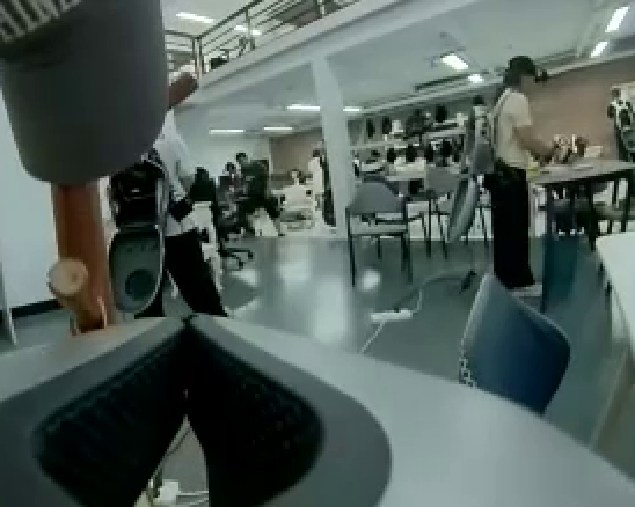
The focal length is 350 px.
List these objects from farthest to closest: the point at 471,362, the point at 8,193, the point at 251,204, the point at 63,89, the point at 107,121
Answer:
the point at 251,204 > the point at 8,193 > the point at 471,362 > the point at 107,121 > the point at 63,89

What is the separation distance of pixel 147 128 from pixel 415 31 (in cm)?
413.2

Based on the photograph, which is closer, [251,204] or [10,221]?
[10,221]

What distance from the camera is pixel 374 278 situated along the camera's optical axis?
10.109ft

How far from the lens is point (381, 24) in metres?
3.38

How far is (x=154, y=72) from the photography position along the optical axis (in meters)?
0.18

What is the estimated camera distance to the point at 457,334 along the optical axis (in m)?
2.02

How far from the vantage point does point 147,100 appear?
7.12 inches

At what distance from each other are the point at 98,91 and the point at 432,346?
2.00 m

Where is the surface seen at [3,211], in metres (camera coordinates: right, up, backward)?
(-2.381, 0.182, -2.009)

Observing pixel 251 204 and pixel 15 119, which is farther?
pixel 251 204

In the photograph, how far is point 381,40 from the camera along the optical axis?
3544 millimetres

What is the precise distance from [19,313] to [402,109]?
4.57 metres

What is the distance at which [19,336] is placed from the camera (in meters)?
1.97

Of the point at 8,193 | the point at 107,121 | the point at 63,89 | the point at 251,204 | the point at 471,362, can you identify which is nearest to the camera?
the point at 63,89

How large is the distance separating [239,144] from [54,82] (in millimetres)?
5228

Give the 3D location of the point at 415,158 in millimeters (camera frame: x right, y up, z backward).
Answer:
(1152, 1024, -4062)

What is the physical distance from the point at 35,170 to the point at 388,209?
2974 mm

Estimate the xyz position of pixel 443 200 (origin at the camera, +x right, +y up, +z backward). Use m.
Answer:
(1.224, 0.467, -3.506)

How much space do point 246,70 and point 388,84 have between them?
6.617ft

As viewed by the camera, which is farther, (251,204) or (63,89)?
(251,204)

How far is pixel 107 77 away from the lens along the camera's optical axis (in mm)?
150

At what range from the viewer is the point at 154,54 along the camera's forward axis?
0.17 m
